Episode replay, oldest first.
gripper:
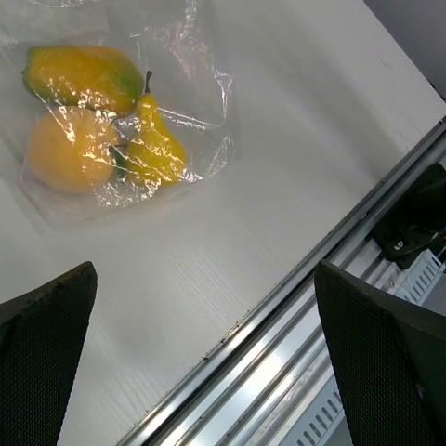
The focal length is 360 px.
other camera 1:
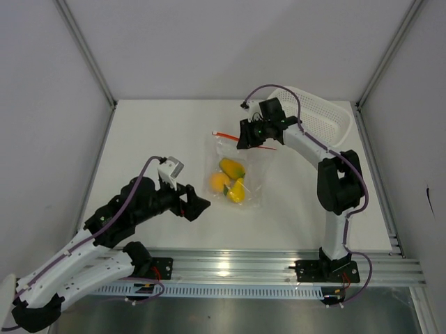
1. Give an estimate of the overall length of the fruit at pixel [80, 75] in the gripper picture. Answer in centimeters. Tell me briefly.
Looks like 11 cm.
